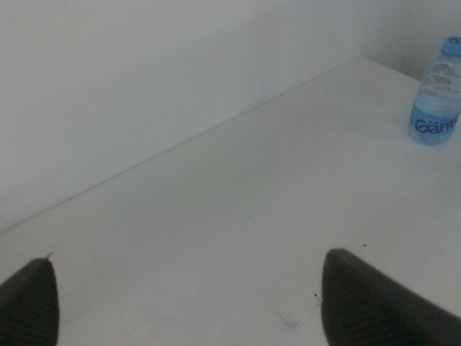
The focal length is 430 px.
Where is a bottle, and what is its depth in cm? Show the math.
Location: (442, 90)
Endpoints: (425, 143), (460, 36)
Size in pixels = sqrt((460 - 425)^2 + (143 - 36)^2) = 113 px
True size ≈ 16.4 cm
Depth = focal length * true size / size in pixels = 430 * 16.4 / 113 = 62.4 cm
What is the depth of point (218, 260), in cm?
57.5
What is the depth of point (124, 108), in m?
0.667
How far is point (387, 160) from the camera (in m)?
0.658
